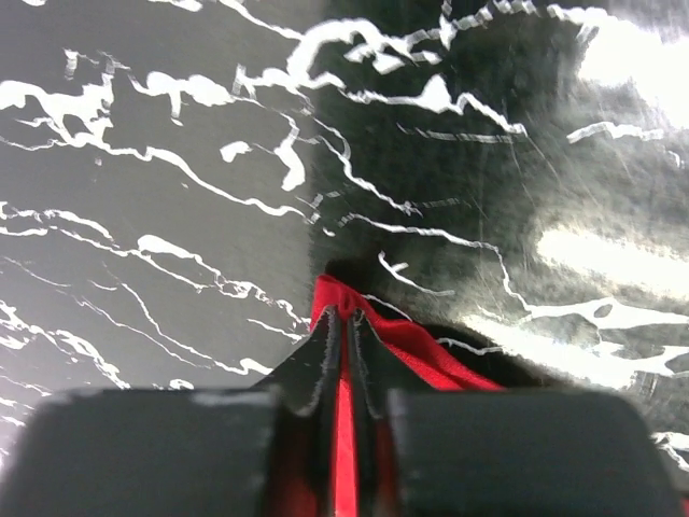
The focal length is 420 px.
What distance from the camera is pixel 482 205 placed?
0.398 feet

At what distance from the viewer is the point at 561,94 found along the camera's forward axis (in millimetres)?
99

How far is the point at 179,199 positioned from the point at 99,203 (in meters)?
0.04

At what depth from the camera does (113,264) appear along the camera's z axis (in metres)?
0.20

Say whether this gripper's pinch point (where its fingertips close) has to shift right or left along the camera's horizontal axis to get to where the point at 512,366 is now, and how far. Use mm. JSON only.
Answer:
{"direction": "right", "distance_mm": 61}

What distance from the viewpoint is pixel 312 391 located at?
0.08 metres

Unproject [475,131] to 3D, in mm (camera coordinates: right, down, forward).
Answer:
(33, -35, 111)

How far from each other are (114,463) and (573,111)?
0.369 ft

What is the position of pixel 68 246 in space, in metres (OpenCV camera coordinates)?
(-0.134, -0.008, 0.200)

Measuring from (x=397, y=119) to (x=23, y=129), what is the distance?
0.15m

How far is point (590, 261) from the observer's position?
12.0 cm

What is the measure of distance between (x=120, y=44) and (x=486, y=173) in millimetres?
119

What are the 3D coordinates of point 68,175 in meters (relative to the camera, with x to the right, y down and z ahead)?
(-0.116, -0.036, 0.172)

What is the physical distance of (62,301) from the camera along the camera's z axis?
0.756ft

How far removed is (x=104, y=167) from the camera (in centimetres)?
16.3

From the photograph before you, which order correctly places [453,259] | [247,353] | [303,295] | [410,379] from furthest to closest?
[247,353], [303,295], [453,259], [410,379]

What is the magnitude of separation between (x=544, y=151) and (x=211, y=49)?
0.10 metres

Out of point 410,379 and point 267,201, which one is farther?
point 267,201

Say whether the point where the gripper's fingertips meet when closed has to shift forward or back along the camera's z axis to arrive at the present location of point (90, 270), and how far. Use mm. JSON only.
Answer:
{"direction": "forward", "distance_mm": 56}

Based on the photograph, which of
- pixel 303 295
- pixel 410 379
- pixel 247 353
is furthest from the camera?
pixel 247 353

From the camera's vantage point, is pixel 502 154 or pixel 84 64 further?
pixel 84 64

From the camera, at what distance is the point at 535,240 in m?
0.12

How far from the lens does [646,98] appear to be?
94 millimetres

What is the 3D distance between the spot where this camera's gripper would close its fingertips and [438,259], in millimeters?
39

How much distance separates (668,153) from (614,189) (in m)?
0.01

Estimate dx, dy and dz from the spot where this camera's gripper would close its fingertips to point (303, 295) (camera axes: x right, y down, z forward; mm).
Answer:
(-16, -7, 17)

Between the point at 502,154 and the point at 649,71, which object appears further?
the point at 502,154
